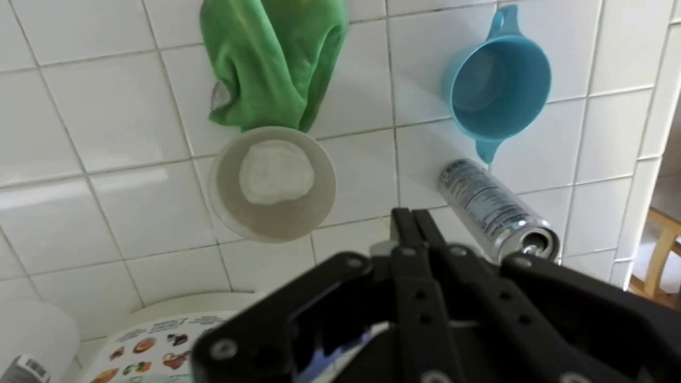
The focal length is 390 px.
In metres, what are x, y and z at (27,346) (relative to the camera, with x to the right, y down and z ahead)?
(-0.347, 0.171, 0.431)

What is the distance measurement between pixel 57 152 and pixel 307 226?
0.269 meters

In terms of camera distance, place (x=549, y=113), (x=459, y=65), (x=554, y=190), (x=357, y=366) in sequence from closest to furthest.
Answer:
1. (x=357, y=366)
2. (x=459, y=65)
3. (x=549, y=113)
4. (x=554, y=190)

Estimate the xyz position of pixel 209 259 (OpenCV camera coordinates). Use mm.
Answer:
(-162, 83, 478)

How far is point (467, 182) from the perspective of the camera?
1.316 ft

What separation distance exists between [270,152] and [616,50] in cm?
38.7

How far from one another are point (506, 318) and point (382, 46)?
1.151 ft

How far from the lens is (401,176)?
458 millimetres

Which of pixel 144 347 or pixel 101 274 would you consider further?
pixel 101 274

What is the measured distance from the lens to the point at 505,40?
0.355m

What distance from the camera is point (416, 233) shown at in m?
0.142

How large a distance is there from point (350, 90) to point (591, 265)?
428 millimetres

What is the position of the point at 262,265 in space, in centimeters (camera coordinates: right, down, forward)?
(-10.0, 9.2, 49.0)

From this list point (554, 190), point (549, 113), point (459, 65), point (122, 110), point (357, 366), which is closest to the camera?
point (357, 366)

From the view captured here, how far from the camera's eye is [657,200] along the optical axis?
1634 mm

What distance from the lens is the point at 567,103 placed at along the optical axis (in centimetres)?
44.1

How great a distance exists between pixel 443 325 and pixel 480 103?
1.255 feet

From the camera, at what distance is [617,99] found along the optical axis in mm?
446

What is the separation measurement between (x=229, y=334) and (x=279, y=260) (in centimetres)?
40.8

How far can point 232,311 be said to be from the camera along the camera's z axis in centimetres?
45.6

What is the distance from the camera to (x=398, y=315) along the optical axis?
3.56 inches

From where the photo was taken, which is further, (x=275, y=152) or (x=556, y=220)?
(x=556, y=220)

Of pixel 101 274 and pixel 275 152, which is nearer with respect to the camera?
pixel 275 152
